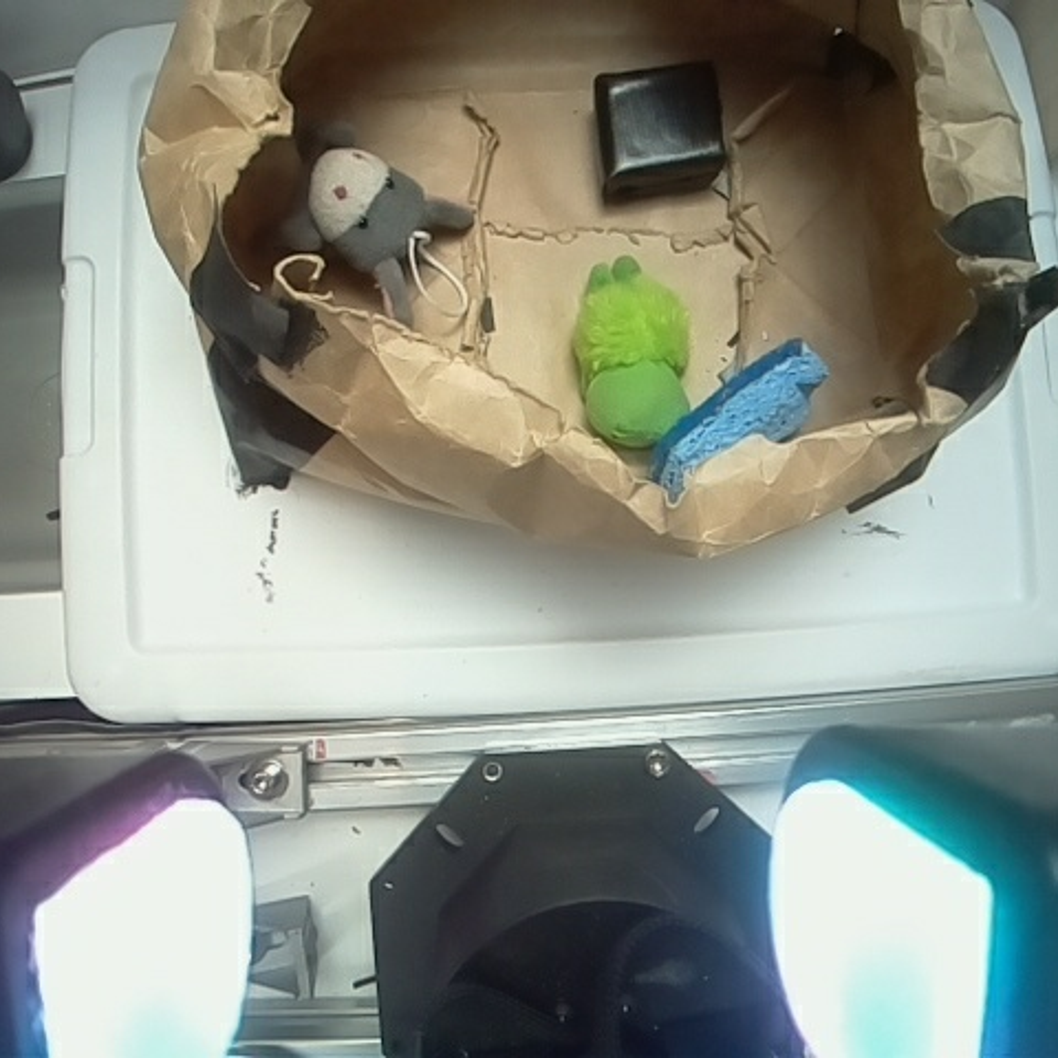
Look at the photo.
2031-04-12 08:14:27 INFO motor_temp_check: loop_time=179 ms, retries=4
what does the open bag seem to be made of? brown paper
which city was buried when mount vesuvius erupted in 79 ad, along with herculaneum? pompeii
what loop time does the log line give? 179 ms
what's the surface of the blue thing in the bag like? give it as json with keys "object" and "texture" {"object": "blue sponge", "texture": "rough and porous"}
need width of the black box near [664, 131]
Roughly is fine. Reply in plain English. Approximately 5 cm.
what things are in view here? there's a grey plush toy, a fuzzy green toy, a blue sponge and a shiny black block in a paper bag, on a white plastic lid.
